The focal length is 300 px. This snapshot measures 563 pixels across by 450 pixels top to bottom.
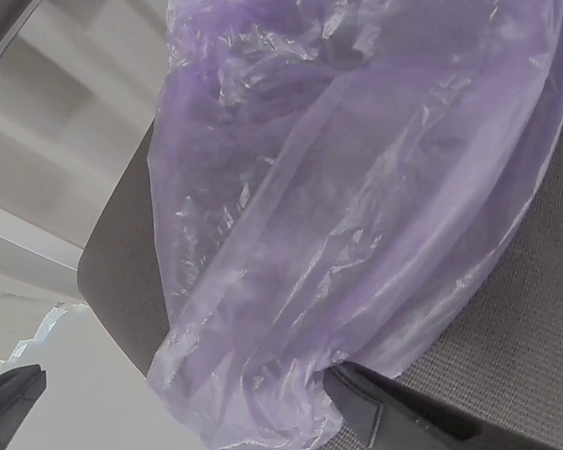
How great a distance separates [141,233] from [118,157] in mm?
346

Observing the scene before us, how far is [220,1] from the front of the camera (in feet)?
0.68

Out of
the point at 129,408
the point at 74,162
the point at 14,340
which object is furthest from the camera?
the point at 14,340

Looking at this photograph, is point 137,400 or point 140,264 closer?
point 140,264

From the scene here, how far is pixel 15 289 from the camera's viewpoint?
0.66 m

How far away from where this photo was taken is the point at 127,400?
659mm

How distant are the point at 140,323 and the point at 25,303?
3.274 feet

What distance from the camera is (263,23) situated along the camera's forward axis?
0.20 m

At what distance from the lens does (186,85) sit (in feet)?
0.64

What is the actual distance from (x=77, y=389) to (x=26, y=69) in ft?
3.06

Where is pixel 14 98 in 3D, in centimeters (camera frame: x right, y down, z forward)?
(-38.2, -19.9, 31.0)

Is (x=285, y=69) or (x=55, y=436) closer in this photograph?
(x=285, y=69)

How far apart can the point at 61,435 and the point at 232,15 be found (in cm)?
115.4

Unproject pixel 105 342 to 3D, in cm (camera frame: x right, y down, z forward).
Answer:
(-51.5, 37.4, 78.1)

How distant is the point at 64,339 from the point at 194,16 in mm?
1141

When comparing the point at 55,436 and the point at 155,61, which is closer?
the point at 155,61

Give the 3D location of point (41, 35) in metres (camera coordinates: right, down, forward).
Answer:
(-0.312, -0.275, 0.285)

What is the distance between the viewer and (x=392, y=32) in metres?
0.16

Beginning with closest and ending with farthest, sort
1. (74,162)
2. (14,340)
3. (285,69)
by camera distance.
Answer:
1. (285,69)
2. (74,162)
3. (14,340)

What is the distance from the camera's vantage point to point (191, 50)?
0.20 m

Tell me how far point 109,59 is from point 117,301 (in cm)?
35.7

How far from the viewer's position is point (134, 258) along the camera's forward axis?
0.689 ft

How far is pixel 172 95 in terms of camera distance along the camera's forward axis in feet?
0.63
